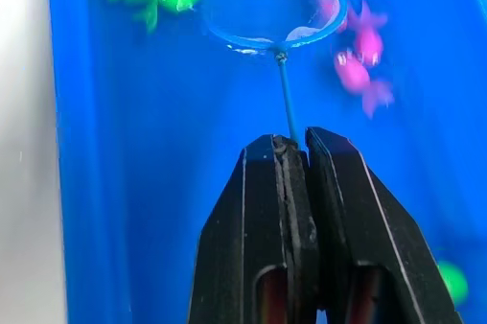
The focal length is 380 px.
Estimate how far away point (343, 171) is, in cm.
6.9
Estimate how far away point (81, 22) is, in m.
0.119
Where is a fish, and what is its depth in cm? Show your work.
Position in the image: (359, 74)
Edges: (339, 52), (382, 105)
Span in the image = √((382 - 339)² + (105 - 52)²) = 68 px
Actual span ≈ 3.8 cm
Depth = focal length × actual span / span in the image = 380 × 3.8 / 68 = 21.2 cm
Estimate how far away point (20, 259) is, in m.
0.145
